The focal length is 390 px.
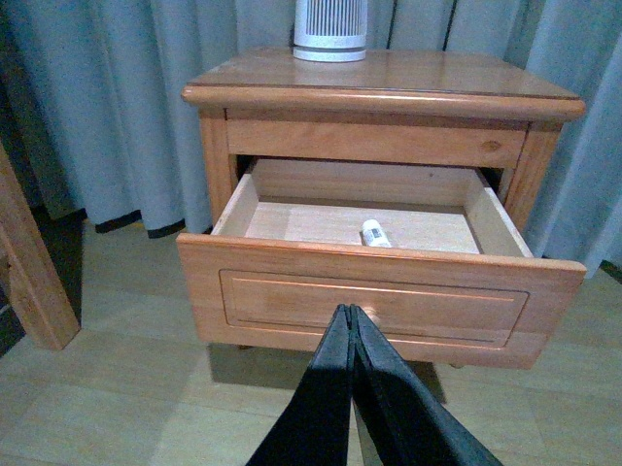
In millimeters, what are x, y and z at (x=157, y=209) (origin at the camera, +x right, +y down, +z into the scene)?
(-388, -75, 983)

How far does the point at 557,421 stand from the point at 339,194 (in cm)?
52.0

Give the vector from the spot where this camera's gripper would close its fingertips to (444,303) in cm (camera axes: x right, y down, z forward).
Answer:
(11.9, 4.1, 26.9)

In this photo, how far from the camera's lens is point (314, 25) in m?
0.614

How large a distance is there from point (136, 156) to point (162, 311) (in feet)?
1.200

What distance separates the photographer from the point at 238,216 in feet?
1.663

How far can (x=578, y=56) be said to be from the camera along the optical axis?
2.370 ft

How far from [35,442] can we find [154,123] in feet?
2.118

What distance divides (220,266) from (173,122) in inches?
23.84

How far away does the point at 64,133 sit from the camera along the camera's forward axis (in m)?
0.888

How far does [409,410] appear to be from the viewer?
0.065m

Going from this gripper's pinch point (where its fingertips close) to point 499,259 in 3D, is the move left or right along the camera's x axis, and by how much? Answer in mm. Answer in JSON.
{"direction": "right", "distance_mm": 160}

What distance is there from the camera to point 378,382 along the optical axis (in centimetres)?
7.1

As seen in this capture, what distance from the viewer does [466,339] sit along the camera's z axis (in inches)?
15.64

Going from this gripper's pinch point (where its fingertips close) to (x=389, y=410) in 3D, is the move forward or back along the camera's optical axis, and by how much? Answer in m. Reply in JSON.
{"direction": "back", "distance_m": 0.037}

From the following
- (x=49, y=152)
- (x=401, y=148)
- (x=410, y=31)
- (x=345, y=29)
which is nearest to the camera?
(x=401, y=148)

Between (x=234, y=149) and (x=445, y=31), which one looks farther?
(x=445, y=31)

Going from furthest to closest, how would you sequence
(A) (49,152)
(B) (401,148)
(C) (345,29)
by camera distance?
1. (A) (49,152)
2. (C) (345,29)
3. (B) (401,148)

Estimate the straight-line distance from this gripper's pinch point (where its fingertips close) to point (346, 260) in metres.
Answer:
0.252

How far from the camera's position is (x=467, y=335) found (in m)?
0.393

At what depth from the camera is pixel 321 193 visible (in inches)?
25.02

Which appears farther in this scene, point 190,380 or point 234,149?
point 190,380

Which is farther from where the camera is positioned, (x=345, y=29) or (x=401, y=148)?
(x=345, y=29)

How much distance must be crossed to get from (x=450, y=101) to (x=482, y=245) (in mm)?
200

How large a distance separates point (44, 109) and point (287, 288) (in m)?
0.857

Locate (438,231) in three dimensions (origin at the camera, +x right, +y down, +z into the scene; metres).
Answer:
(0.189, -0.011, 0.571)

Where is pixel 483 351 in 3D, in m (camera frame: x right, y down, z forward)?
(0.182, 0.119, 0.405)
